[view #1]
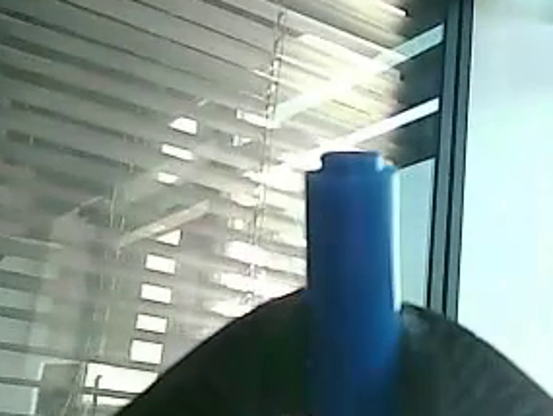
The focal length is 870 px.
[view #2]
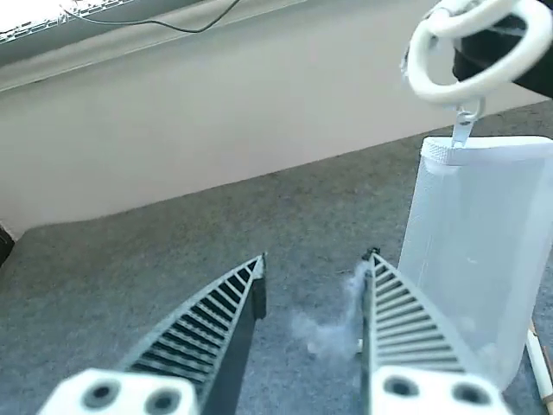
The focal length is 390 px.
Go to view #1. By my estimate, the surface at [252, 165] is 762 mm from the camera.
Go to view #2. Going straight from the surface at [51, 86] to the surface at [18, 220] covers 245 mm.
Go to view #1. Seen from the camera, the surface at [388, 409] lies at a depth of 121 mm.
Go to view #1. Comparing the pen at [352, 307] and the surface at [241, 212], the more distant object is the surface at [241, 212].
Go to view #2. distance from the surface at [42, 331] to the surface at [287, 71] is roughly 441 mm
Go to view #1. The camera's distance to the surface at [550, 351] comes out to 814 mm.
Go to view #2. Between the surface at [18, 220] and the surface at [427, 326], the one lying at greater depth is the surface at [18, 220].
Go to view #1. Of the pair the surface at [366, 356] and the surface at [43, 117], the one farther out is the surface at [43, 117].
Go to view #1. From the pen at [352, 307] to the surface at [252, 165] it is 645 mm.
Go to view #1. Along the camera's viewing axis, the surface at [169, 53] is 749 mm out.
